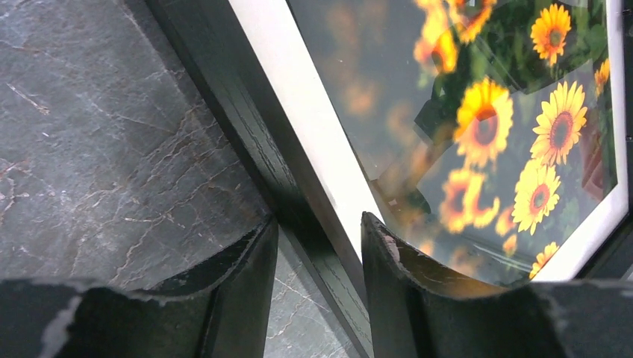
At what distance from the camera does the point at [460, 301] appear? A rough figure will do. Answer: 42 mm.
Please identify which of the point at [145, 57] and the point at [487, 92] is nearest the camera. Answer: The point at [145, 57].
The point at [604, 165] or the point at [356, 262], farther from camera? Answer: The point at [604, 165].
